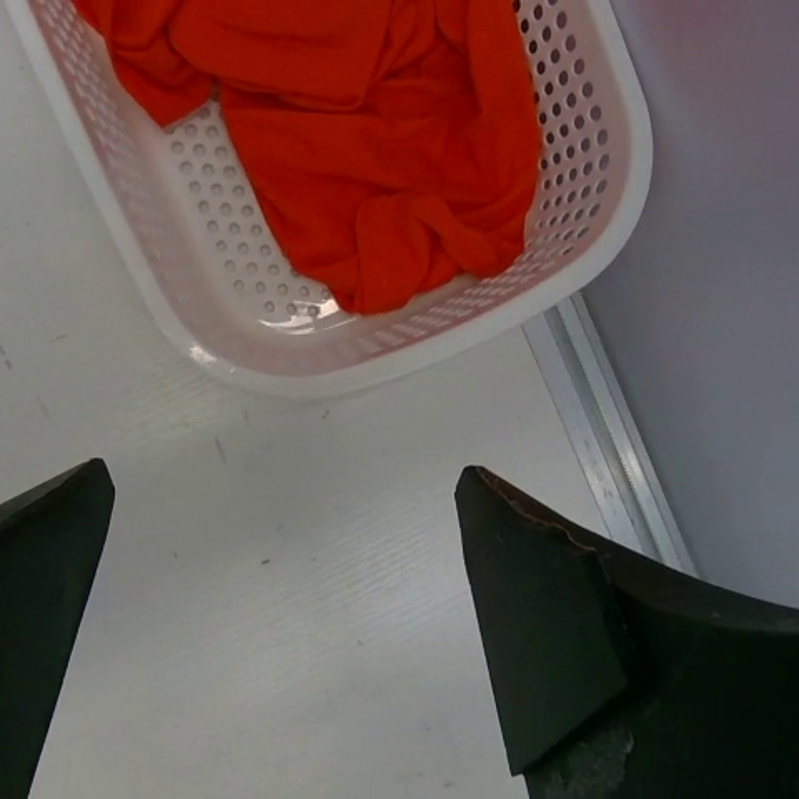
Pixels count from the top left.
> How far is the orange cloth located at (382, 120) from my fingertips?
A. 65.0 cm B. 40.6 cm C. 25.4 cm D. 104.0 cm
C. 25.4 cm
